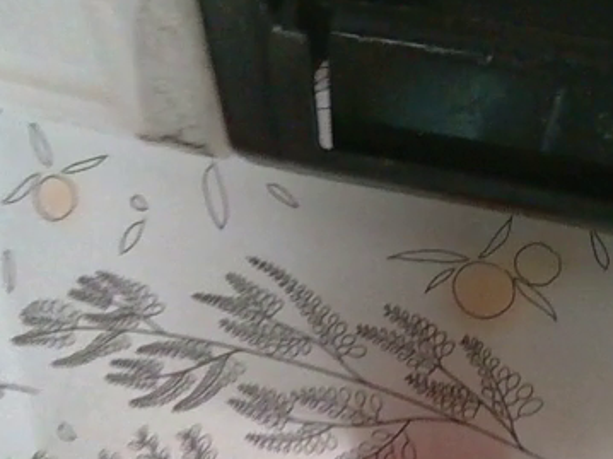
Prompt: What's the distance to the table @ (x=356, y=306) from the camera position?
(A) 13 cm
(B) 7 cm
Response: (A)

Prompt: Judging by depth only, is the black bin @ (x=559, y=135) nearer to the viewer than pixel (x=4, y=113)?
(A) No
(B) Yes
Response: (B)

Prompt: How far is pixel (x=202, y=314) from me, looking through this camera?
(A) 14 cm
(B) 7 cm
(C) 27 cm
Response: (A)

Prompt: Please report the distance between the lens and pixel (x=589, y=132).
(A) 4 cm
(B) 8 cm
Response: (B)

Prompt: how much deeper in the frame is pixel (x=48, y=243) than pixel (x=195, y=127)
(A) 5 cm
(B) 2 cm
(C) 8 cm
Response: (A)

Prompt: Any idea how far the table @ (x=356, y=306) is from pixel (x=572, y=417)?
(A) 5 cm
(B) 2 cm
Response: (A)

